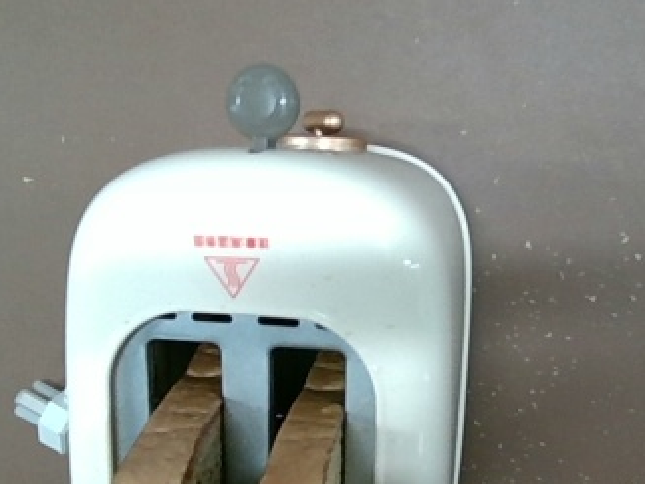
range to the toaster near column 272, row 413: 25.9 centimeters
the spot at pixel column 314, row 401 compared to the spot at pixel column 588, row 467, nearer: the spot at pixel column 314, row 401
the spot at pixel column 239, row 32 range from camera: 40.2 centimeters
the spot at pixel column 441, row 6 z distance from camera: 38.1 centimeters
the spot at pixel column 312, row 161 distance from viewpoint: 25.2 centimeters
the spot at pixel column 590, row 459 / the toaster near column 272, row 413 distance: 21.4 centimeters
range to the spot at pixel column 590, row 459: 39.0 centimeters
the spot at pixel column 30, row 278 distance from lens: 44.0 centimeters
